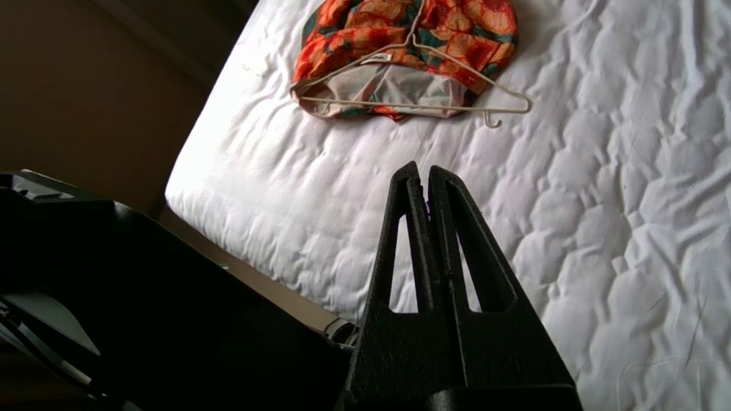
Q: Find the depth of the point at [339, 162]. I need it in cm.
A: 75 cm
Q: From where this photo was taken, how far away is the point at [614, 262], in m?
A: 0.53 m
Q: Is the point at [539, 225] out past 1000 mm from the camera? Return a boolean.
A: false
